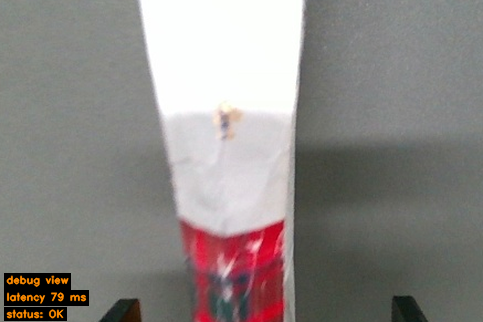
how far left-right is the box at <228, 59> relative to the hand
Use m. left by 0.004 m
